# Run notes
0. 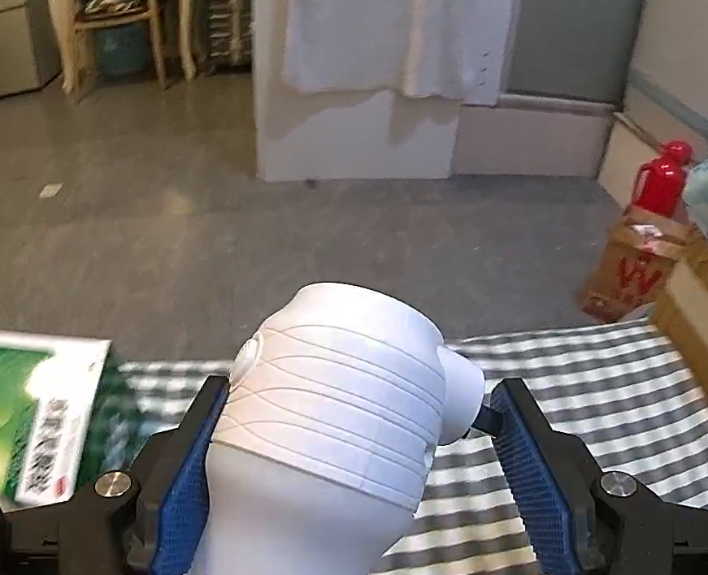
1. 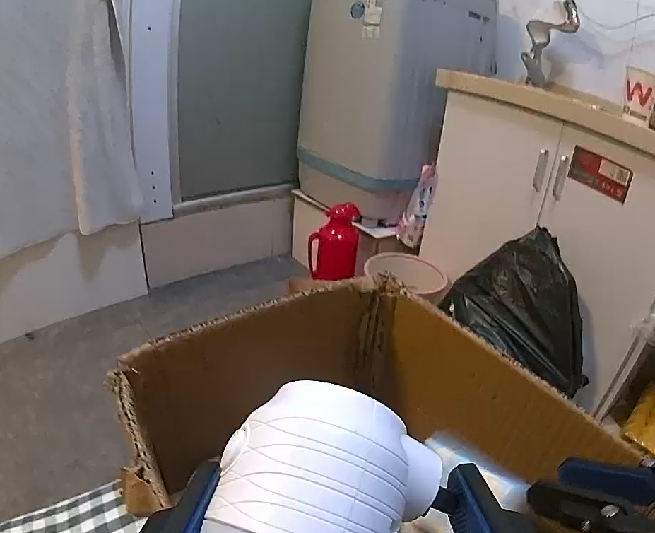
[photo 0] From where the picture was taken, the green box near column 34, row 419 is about 7.5 inches away.
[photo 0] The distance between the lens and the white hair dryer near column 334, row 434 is 3.1 inches.
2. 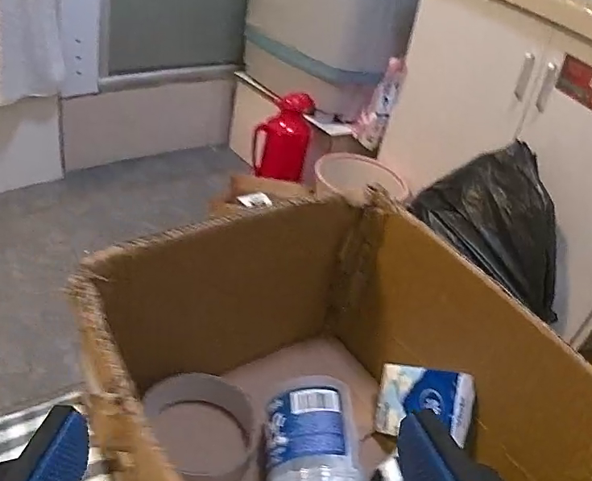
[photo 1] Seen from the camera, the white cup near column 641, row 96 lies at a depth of 27.0 inches.
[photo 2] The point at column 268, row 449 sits 11.3 inches from the camera.
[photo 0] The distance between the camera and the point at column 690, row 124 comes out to 44.1 inches.
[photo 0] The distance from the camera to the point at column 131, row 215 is 52.4 inches.
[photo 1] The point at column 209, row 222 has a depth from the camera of 58.9 inches.
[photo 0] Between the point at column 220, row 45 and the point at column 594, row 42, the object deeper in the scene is the point at column 220, row 45.
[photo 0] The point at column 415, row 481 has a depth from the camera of 3.3 inches.
